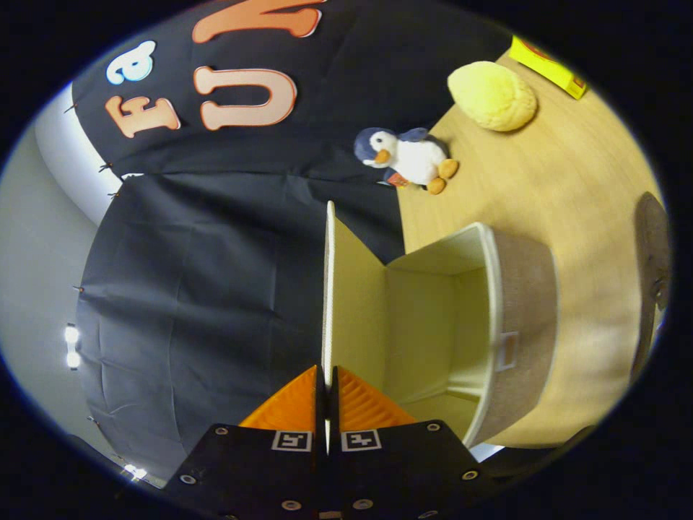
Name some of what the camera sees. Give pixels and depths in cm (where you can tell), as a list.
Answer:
- table (580, 217)
- little stuffed penguin (408, 158): 44.2 cm
- yellow flat box (549, 66)
- storage box (524, 317)

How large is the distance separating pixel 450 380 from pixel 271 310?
2.070ft

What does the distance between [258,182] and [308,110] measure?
17.22 inches

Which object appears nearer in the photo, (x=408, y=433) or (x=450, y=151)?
(x=408, y=433)

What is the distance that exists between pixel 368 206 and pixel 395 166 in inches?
18.83

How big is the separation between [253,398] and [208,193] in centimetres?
95.7

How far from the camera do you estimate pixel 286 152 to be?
799 millimetres

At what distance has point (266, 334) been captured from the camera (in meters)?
0.75

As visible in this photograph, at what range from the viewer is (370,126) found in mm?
643

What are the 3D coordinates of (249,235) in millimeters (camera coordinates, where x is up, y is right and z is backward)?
(114, -373, -859)

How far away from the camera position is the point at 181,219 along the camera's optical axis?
2.685 ft

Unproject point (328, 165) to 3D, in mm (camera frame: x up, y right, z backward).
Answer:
(430, -67, -874)

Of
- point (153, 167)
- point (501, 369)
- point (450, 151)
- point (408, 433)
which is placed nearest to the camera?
point (408, 433)

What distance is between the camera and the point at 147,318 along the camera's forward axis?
2.109 feet

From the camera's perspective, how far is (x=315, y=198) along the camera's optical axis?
3.017 ft

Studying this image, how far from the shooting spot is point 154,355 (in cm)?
60.0

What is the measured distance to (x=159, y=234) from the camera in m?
0.77

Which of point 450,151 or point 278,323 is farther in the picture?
point 278,323
